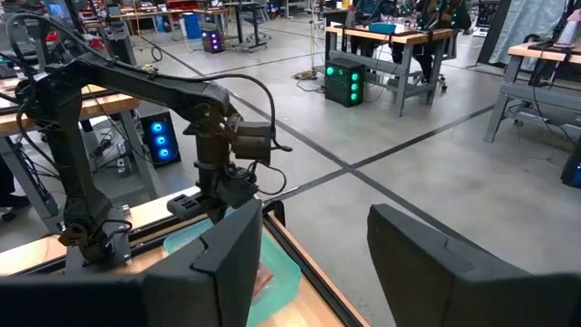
Between the spot at pixel (x=173, y=141) and the spot at pixel (x=534, y=204), which is at greater depth? -> spot at pixel (x=173, y=141)
For the spot at pixel (x=276, y=184) and the spot at pixel (x=316, y=274), whose distance to the camera is larger? -> spot at pixel (x=276, y=184)
Quick sanity check: the spot at pixel (x=40, y=188) more than 3 m out from the camera? True or false? -> false
